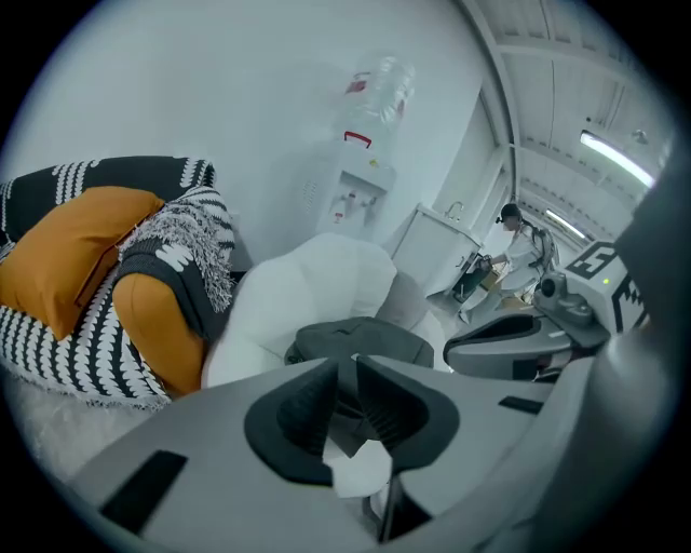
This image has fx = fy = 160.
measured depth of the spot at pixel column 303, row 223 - 0.68 m.
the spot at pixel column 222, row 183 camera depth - 0.54 m.
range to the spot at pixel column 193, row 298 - 0.19 m.
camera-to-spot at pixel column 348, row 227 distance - 0.66 m.
